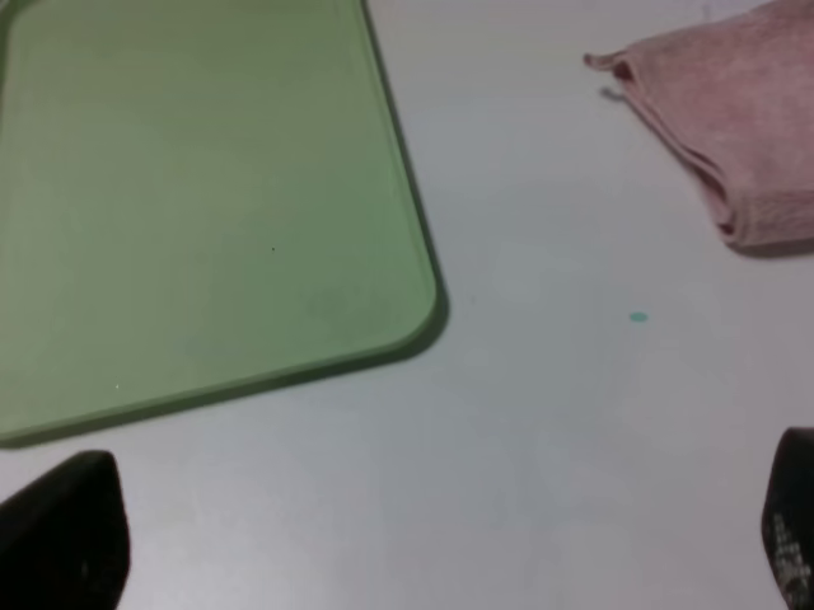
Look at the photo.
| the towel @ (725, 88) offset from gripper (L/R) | Right 18.0cm |
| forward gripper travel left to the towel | 36.5cm |
